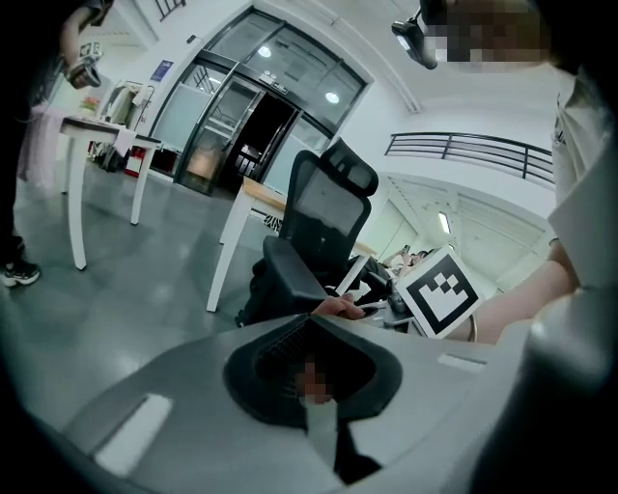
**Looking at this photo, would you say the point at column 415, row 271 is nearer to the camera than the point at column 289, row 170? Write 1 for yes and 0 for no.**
1

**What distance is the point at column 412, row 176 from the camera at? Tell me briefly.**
7.7 ft, roughly.

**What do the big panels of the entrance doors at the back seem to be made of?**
Clear glass

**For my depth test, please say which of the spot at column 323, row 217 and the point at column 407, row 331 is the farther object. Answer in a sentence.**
The spot at column 323, row 217 lies farther out.

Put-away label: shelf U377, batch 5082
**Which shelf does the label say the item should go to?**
Shelf U377

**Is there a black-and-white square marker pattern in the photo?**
Yes, there is.

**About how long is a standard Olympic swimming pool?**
A standard Olympic swimming pool is 50 metres long.

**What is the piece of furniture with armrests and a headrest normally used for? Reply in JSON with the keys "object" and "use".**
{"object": "office chair", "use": "sitting on, usually while working at a desk"}

